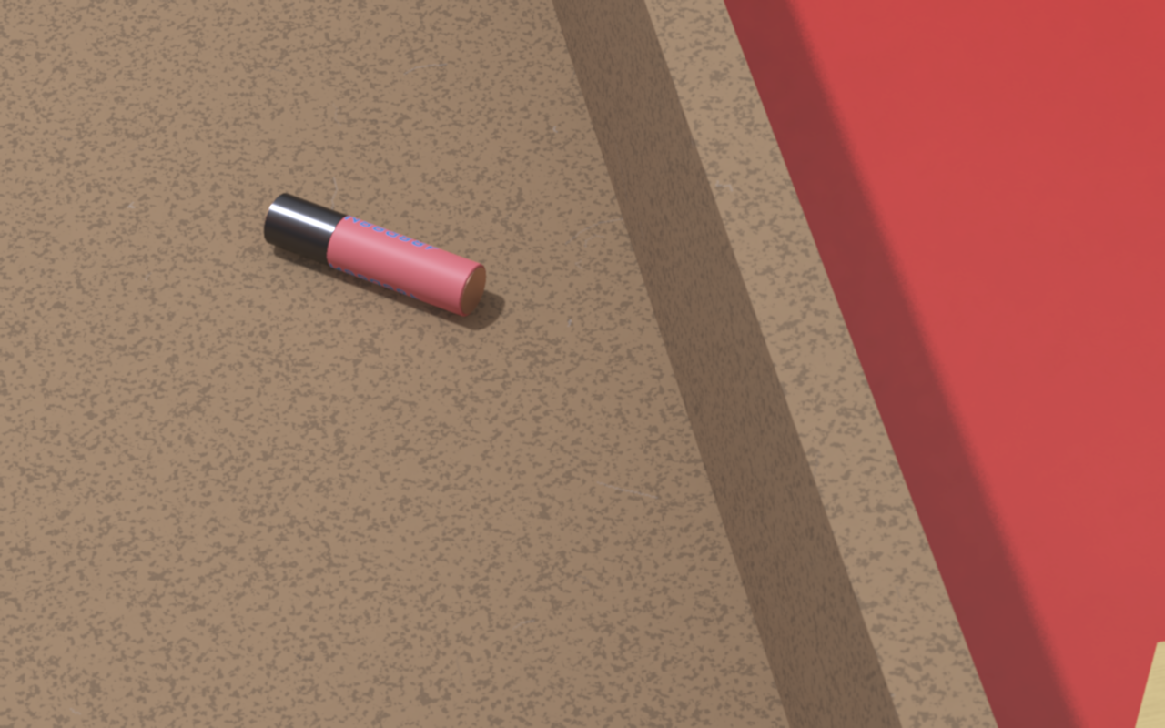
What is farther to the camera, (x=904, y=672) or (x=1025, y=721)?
(x=1025, y=721)

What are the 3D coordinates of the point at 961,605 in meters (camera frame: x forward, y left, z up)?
(0.651, -0.067, -0.043)

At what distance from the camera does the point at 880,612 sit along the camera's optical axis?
1.811 feet

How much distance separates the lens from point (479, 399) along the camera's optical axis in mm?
684

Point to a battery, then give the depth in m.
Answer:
(375,254), 0.698 m

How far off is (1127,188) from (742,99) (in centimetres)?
12.2

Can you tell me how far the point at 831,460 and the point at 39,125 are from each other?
230 millimetres

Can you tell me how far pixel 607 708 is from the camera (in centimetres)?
63.2

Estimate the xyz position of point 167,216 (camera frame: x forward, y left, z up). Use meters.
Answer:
(0.719, 0.081, 0.029)

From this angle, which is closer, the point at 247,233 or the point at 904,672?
the point at 904,672

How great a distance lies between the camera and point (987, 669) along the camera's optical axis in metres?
0.64

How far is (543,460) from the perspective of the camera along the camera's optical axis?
2.207ft

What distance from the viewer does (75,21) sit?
760mm

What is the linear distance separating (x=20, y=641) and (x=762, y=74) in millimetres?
203

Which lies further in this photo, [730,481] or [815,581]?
[730,481]

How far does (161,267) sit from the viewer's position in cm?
70.9

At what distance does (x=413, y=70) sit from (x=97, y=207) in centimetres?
7.3

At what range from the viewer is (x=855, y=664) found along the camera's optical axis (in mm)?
564
